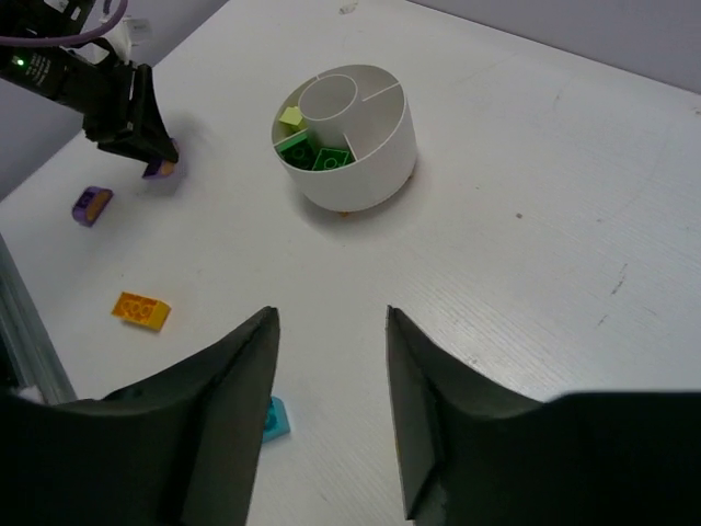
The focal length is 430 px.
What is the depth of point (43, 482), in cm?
4.2
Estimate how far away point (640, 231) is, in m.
0.392
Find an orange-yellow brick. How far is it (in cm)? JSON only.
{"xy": [137, 309], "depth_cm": 51.2}
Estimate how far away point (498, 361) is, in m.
0.380
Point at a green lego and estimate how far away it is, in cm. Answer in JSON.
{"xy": [330, 158], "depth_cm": 44.6}
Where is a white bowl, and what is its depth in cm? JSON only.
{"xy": [354, 106], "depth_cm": 41.3}
